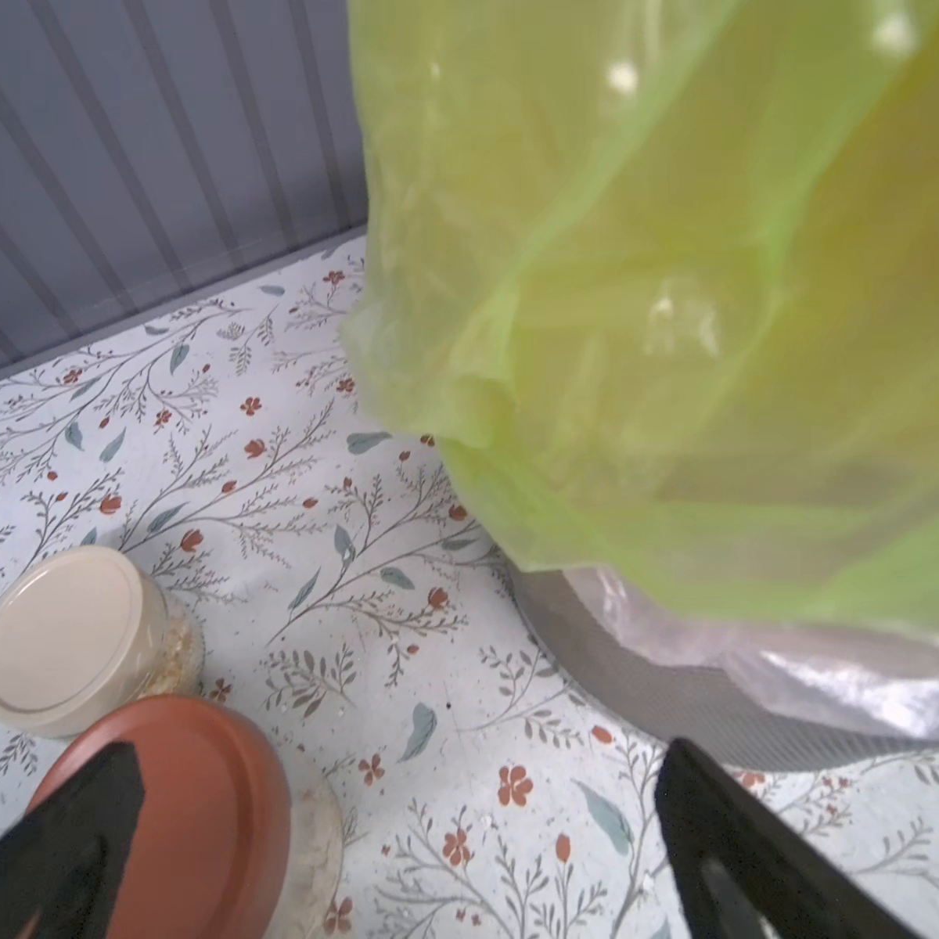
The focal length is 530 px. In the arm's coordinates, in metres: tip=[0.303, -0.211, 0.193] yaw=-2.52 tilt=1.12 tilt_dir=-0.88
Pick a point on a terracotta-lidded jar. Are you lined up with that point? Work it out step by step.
Terracotta-lidded jar: pixel (182, 811)
Spot straight below the gripper: (451, 842)
Error right in the image: about -0.074 m
Error up in the image: about 0.001 m
Image right, in the arm's axes = (cos(yaw), sin(yaw)) = (cos(-2.52), sin(-2.52)) = (-0.813, -0.582)
Image up, in the arm's axes = (-sin(yaw), cos(yaw)) = (0.582, -0.813)
Move = error right * image right + error up * image up = -0.074 * (-0.813, -0.582) + 0.001 * (0.582, -0.813) = (0.061, 0.042) m
Goal = tip + move = (0.303, -0.211) + (0.061, 0.042) = (0.364, -0.169) m
Length of the move = sqrt(0.061^2 + 0.042^2) = 0.074 m
Lined up (within 0.02 m)? 0.074 >= 0.02, so no
